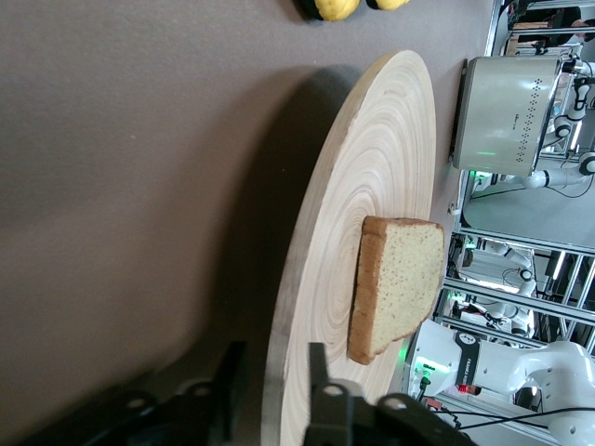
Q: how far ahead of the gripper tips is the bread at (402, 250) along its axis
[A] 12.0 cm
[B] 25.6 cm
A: [A]
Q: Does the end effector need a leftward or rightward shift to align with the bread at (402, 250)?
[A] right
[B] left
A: [A]
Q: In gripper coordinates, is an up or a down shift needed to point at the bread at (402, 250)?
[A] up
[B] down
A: [A]
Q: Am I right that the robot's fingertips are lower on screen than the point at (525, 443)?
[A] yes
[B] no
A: [B]
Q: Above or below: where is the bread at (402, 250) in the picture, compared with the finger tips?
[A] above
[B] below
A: [A]
